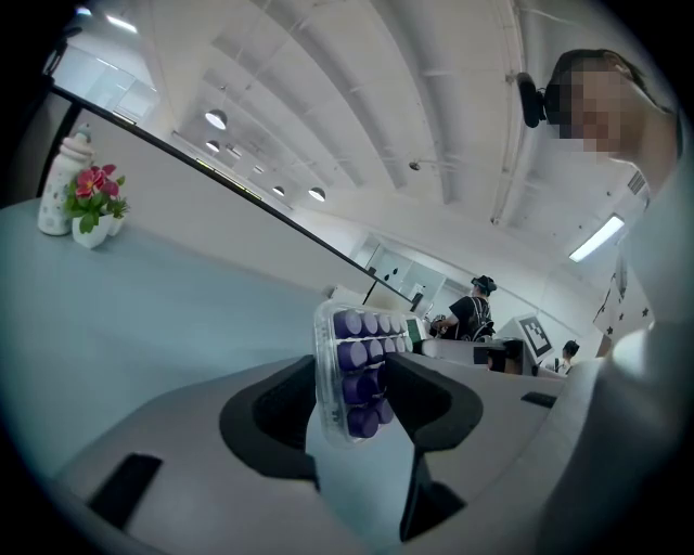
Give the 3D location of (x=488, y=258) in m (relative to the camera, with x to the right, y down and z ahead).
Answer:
(2.777, -0.315, 2.637)

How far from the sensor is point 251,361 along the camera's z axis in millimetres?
233

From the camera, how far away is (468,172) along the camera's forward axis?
2.24m

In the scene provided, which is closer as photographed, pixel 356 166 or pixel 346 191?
pixel 356 166

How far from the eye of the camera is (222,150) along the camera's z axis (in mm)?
3617

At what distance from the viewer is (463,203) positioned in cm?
301.2

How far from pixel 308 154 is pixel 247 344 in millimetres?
5405

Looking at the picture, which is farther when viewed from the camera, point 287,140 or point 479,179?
point 287,140

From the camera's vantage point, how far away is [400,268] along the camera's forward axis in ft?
17.39

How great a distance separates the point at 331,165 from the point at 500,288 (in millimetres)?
5111

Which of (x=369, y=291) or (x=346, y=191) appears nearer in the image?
(x=369, y=291)

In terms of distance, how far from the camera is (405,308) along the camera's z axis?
2.33 metres

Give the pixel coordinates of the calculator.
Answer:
(358,370)

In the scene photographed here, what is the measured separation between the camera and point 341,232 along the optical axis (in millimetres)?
4937

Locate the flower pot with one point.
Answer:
(93,207)

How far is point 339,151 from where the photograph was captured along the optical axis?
3738 mm

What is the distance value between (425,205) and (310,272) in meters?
3.88

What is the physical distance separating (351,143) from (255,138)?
3318 mm

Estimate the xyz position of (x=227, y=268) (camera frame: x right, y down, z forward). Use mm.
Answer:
(-400, -21, 475)
